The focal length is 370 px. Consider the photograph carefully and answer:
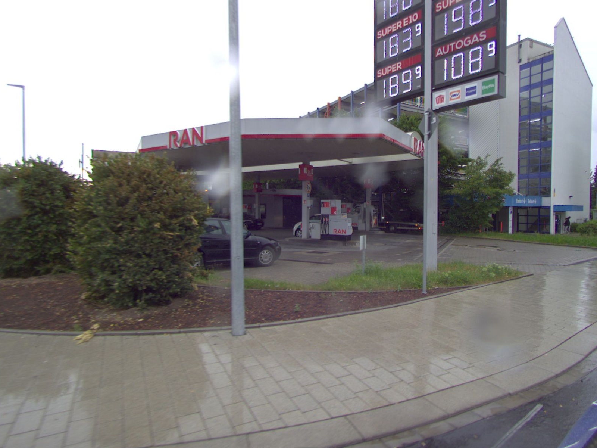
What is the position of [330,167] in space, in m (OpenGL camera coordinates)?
(2.41, 4.00, -27.25)

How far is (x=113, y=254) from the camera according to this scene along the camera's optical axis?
5257mm

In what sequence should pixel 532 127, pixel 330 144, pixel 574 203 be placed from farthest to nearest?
pixel 532 127 > pixel 574 203 > pixel 330 144

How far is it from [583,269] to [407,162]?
14.8m

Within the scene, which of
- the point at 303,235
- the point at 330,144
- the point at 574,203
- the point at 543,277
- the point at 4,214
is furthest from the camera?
the point at 574,203

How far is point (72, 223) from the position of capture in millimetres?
5706

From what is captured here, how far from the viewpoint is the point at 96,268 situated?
5313mm

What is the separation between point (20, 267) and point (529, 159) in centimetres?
4677

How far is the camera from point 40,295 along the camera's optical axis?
6.40 m

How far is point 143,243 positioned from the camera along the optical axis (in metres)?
5.29

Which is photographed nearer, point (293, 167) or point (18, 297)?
point (18, 297)

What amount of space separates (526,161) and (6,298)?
47.3 m

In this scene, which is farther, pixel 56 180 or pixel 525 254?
pixel 525 254

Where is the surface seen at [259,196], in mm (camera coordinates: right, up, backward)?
(-4014, 2788, -38846)

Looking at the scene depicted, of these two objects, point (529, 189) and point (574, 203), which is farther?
point (529, 189)

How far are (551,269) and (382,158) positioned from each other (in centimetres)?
1416

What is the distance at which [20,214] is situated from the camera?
7.47 m

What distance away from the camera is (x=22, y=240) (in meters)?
7.63

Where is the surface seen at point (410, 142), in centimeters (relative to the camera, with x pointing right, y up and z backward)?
(591, 412, -1935)

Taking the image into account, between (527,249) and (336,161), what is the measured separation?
12.6 meters

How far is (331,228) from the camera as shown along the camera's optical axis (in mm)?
18896

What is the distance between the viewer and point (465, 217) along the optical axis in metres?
26.1

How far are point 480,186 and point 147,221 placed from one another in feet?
77.0
